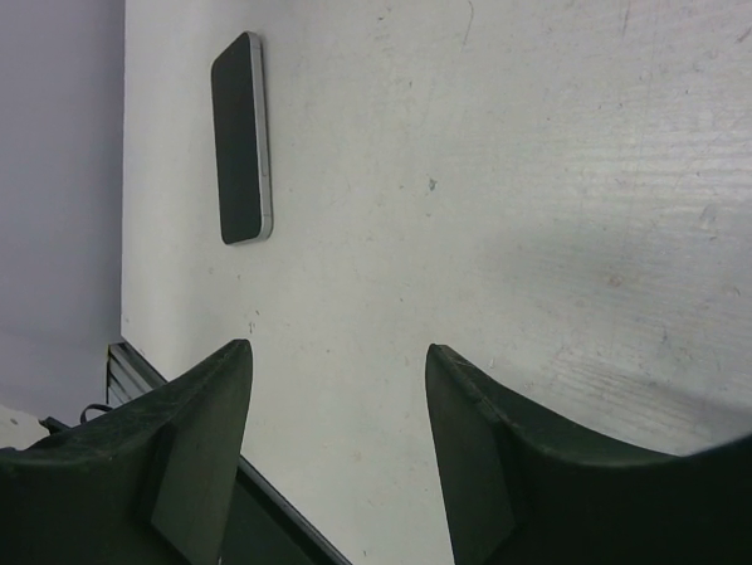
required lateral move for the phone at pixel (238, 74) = left
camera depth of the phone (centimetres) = 35.5
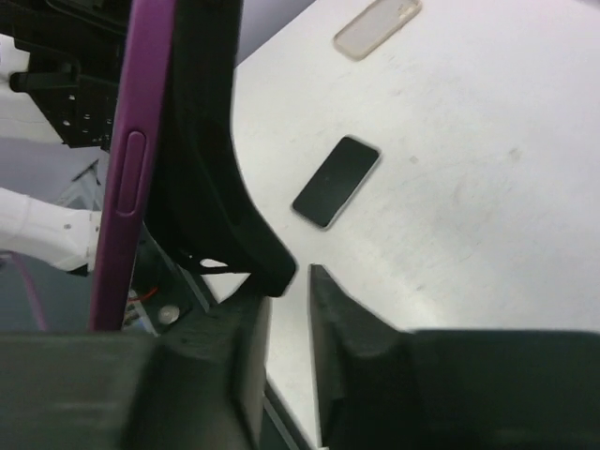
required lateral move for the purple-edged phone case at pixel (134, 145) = left
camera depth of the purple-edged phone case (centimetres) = 6.2
